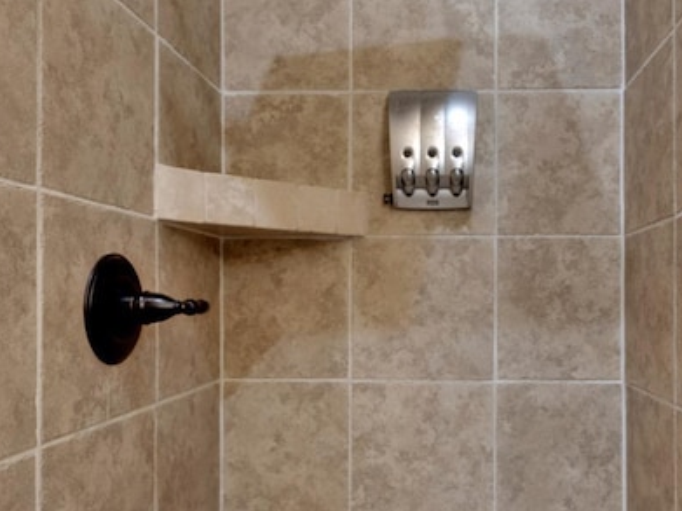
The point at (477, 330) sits 1.50 m from the camera.
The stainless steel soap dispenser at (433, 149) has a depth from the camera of 1.46 m.
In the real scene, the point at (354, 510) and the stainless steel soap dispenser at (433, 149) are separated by 0.69 m, point to point.
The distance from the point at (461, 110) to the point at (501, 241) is 0.25 m.
